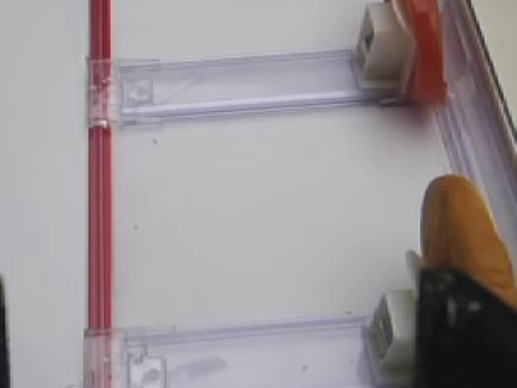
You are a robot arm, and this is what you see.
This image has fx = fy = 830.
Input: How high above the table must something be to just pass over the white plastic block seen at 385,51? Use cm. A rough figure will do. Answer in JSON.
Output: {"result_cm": 4}
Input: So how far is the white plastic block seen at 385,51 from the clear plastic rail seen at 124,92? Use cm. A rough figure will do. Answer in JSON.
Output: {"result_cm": 13}
